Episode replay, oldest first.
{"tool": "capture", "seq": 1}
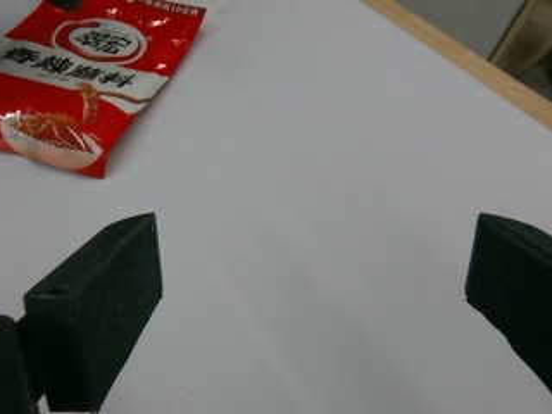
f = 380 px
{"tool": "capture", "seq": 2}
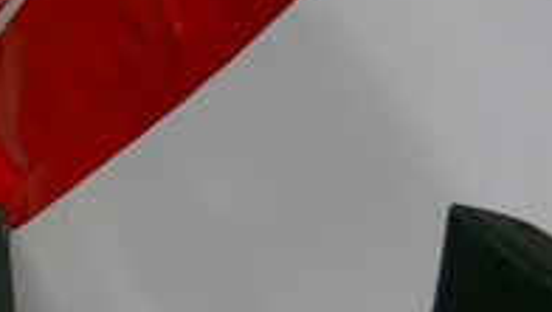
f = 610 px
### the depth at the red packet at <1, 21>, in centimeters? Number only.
10.9

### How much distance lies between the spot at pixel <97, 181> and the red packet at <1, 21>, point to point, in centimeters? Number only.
12.2

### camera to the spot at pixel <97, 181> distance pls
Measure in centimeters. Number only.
22.5

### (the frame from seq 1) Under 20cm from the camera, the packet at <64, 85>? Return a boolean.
false

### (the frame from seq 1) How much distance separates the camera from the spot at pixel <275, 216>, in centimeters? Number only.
26.3

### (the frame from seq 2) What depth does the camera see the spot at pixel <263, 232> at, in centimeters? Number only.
23.8

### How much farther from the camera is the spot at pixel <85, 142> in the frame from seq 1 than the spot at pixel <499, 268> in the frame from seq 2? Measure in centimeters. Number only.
17.5

